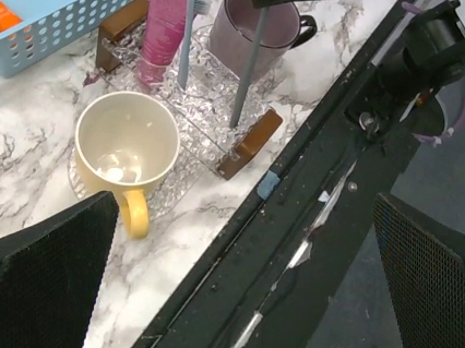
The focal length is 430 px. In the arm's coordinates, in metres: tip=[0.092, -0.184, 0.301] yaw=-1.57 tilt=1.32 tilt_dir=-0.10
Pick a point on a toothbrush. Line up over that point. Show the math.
Toothbrush: pixel (198, 0)
Where the gripper would land: (136, 290)
Offset right in the image: about -0.003 m
Offset up in the image: about 0.179 m
Image right, in the arm's axes = (cos(yaw), sin(yaw)) = (cos(-1.57), sin(-1.57)) = (0.001, -1.000)
Image up, in the arm's axes = (-sin(yaw), cos(yaw)) = (1.000, 0.001)
Move = offset right * image right + offset up * image up = -0.003 * (0.001, -1.000) + 0.179 * (1.000, 0.001) = (0.179, 0.003) m
Target = tip + move = (0.092, -0.184) + (0.179, 0.003) = (0.271, -0.181) m
Length of the move = sqrt(0.179^2 + 0.003^2) = 0.179 m
Lined up before the move (within 0.02 m)? 0.179 >= 0.02, so no
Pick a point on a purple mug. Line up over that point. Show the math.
Purple mug: pixel (231, 36)
Where the gripper would land: (136, 290)
Offset right in the image: about 0.057 m
Offset up in the image: about 0.248 m
Image right, in the arm's axes = (cos(yaw), sin(yaw)) = (cos(-1.57), sin(-1.57)) = (0.001, -1.000)
Image up, in the arm's axes = (-sin(yaw), cos(yaw)) = (1.000, 0.001)
Move = offset right * image right + offset up * image up = 0.057 * (0.001, -1.000) + 0.248 * (1.000, 0.001) = (0.248, -0.057) m
Target = tip + move = (0.092, -0.184) + (0.248, -0.057) = (0.340, -0.241) m
Length of the move = sqrt(0.248^2 + (-0.057)^2) = 0.254 m
Lined up before the move (within 0.02 m)? 0.254 >= 0.02, so no
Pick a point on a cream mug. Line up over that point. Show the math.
Cream mug: pixel (127, 134)
Where the gripper would land: (136, 290)
Offset right in the image: about -0.030 m
Offset up in the image: about 0.134 m
Image right, in the arm's axes = (cos(yaw), sin(yaw)) = (cos(-1.57), sin(-1.57)) = (0.001, -1.000)
Image up, in the arm's axes = (-sin(yaw), cos(yaw)) = (1.000, 0.001)
Move = offset right * image right + offset up * image up = -0.030 * (0.001, -1.000) + 0.134 * (1.000, 0.001) = (0.134, 0.030) m
Target = tip + move = (0.092, -0.184) + (0.134, 0.030) = (0.226, -0.154) m
Length of the move = sqrt(0.134^2 + 0.030^2) = 0.137 m
Lined up before the move (within 0.02 m)? 0.137 >= 0.02, so no
